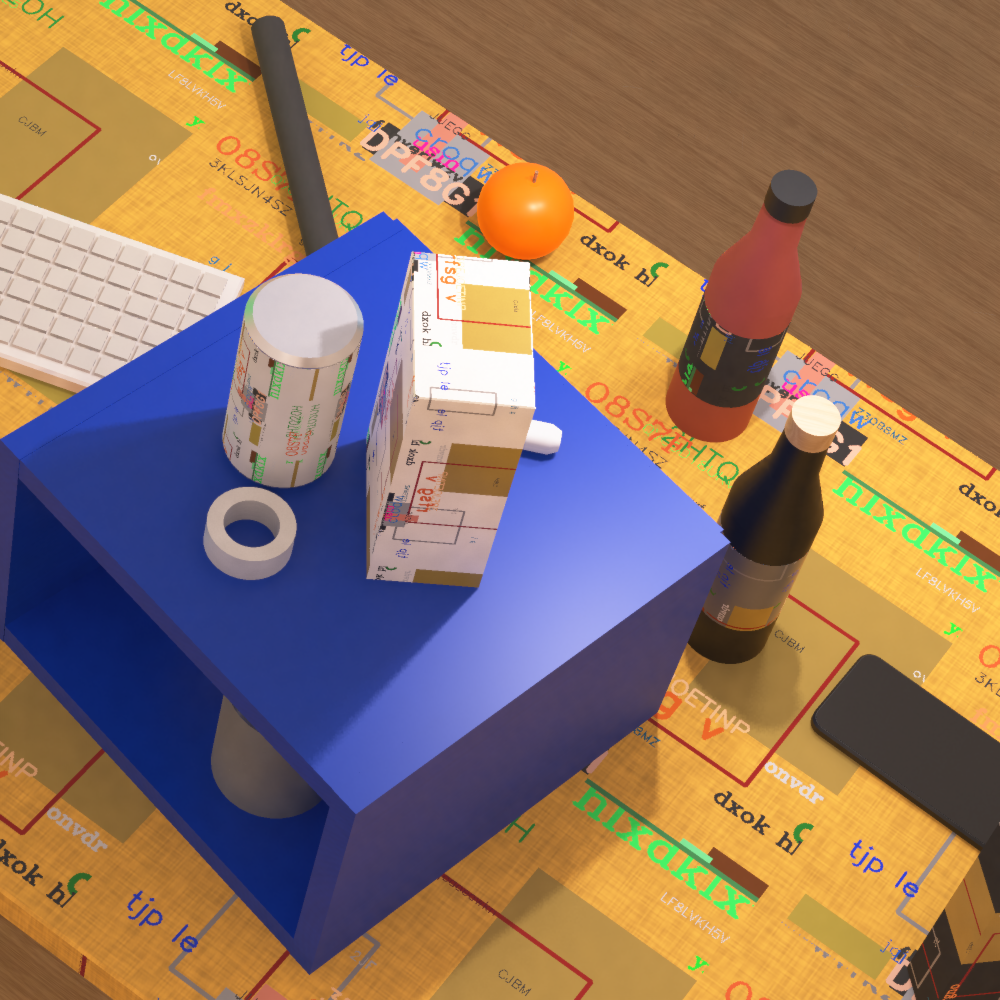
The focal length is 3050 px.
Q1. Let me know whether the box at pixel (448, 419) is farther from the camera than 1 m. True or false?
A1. true

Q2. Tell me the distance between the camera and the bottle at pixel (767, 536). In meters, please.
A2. about 1.86 m

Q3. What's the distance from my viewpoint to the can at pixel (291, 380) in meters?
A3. about 1.66 m

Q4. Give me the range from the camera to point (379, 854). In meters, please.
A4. about 1.72 m

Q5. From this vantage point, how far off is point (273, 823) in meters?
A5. about 1.83 m

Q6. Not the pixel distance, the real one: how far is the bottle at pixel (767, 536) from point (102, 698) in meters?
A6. about 0.42 m

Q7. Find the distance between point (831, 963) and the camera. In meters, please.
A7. about 1.86 m

